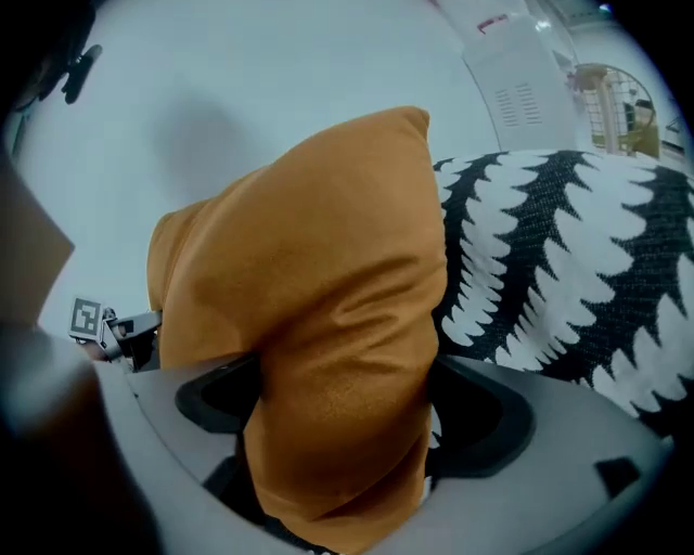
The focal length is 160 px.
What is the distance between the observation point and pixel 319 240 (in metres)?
0.08

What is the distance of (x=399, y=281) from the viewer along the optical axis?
79mm

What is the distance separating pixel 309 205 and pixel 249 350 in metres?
0.10

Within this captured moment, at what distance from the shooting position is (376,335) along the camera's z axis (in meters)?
0.07

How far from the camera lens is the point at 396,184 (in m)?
0.08

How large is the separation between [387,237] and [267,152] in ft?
1.19

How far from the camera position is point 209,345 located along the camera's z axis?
3.66 inches

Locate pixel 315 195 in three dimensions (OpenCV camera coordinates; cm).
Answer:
(-1.5, -4.0, 7.7)

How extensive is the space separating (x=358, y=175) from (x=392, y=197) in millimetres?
20

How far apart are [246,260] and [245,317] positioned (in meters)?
0.04

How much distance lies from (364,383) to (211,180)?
44.2 cm

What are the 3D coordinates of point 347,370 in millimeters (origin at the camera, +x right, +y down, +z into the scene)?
(2, 47, 75)

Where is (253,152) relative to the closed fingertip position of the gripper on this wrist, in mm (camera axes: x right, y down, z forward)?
(-184, -310, 164)

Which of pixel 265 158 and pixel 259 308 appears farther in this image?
pixel 265 158

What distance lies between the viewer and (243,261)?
83 millimetres

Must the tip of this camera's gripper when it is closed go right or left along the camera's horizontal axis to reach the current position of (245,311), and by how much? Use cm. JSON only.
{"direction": "left", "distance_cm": 5.2}

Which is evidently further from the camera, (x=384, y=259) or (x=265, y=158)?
(x=265, y=158)

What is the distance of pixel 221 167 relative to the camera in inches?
10.45

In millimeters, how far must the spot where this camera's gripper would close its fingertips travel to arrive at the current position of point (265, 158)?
380

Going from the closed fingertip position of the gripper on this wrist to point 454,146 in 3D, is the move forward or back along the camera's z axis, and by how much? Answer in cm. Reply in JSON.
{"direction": "forward", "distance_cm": 24.1}

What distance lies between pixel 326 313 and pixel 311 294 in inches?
0.49

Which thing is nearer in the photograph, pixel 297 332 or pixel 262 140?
pixel 297 332

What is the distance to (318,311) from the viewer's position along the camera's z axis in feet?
0.27

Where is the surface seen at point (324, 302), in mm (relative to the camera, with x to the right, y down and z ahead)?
(-10, 14, 82)

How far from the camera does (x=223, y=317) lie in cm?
9.2
